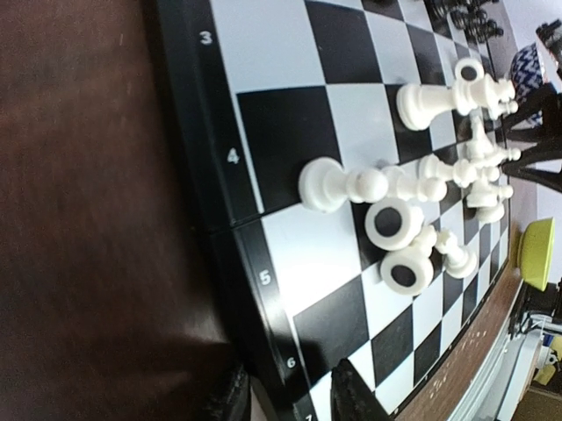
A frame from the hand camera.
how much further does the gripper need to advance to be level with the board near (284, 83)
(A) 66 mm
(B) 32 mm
B
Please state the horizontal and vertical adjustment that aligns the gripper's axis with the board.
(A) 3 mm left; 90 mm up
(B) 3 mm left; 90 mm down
A
